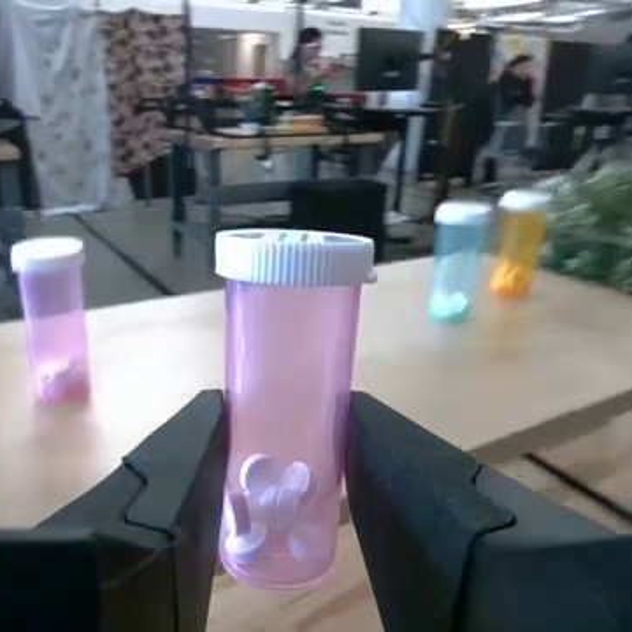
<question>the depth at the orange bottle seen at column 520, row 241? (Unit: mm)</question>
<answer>341 mm</answer>
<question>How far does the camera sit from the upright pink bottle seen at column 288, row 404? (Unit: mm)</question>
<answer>96 mm</answer>
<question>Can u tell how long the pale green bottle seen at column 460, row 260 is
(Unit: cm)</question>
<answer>6.5 cm</answer>
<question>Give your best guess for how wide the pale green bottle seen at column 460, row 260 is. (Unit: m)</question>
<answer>0.023 m</answer>
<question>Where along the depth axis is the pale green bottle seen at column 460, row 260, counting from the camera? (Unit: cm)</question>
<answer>29.0 cm</answer>
